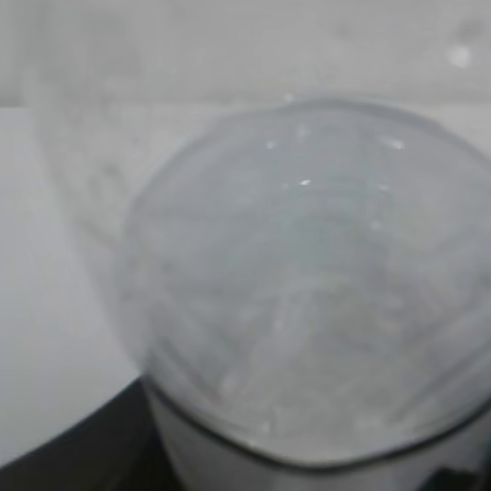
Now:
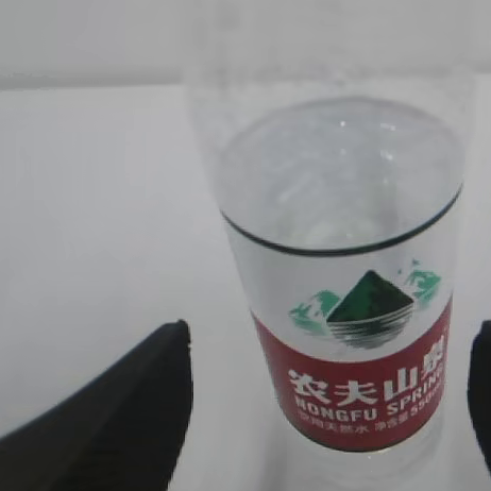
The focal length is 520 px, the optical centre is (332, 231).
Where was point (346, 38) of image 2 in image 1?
[306, 62]
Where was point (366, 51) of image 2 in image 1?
[328, 76]
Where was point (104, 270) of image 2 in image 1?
[6, 340]
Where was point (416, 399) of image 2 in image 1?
out of view
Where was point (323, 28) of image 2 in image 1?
[280, 50]
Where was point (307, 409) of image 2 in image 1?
out of view
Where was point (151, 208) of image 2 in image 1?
[71, 260]
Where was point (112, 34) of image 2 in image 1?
[41, 51]
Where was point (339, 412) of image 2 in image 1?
out of view
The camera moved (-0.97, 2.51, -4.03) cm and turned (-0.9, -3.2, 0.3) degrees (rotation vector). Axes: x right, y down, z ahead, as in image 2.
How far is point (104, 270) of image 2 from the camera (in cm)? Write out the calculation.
In image 1: (6, 340)
Lens distortion: small
Without the rotation = (6, 340) rotated by (0.9, 3.2, -0.3) degrees = (47, 330)
Disparity in y = 330 - 270 = 60 px
Pixels from centre = 330 - 231 = 99 px
Depth = (focal length * move down - pixels from centre * move ahead) / disparity = (520 * 2.51 - 99 * (-4.03)) / 60 = (1305.2 - (-398.97)) / 60 = 1704.17 / 60 = 28.4 cm
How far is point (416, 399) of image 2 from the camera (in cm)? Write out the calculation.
In image 1: out of view, so can't triangulate
Depth by eye ≈ 15.6 cm
